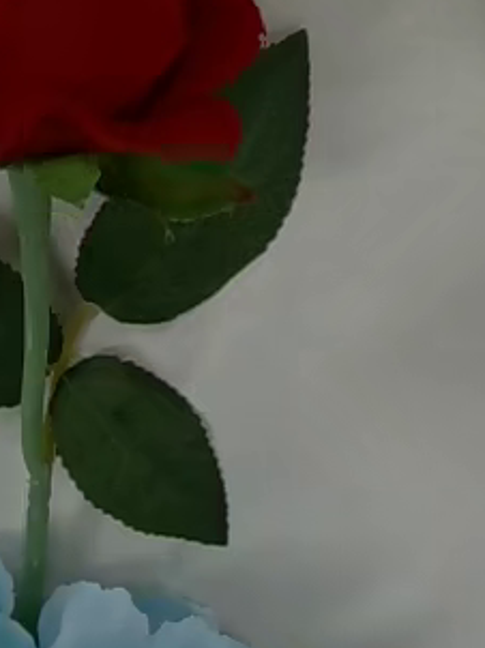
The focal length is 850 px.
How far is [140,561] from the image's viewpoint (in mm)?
230

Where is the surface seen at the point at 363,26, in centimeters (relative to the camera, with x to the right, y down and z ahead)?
(2.6, -6.3, 17.3)

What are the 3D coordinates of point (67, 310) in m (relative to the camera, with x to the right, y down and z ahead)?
(-0.042, -0.004, 0.204)

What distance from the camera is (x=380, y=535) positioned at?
0.219m

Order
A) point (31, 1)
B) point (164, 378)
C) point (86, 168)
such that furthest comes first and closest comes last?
1. point (164, 378)
2. point (86, 168)
3. point (31, 1)

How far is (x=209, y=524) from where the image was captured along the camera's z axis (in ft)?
0.726

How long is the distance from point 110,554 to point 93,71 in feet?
0.475

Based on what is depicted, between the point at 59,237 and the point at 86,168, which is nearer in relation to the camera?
the point at 86,168

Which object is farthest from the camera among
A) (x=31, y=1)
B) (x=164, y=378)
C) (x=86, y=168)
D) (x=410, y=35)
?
(x=164, y=378)

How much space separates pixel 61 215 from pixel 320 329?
66 mm

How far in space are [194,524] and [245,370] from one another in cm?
4.4

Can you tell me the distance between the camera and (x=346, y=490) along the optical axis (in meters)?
0.215

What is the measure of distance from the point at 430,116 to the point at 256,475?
98 millimetres

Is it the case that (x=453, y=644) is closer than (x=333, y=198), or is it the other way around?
(x=333, y=198)

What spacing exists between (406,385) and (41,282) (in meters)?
0.088

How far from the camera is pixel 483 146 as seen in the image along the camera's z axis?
7.09 inches

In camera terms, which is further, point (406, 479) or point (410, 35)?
point (406, 479)

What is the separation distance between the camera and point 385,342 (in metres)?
0.200

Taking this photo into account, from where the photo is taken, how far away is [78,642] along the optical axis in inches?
8.13

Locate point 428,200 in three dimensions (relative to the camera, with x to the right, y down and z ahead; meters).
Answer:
(0.041, -0.028, 0.186)

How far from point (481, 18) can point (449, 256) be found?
0.173 ft

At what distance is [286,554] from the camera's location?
0.736 feet

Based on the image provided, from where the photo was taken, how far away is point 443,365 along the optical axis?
0.200 m
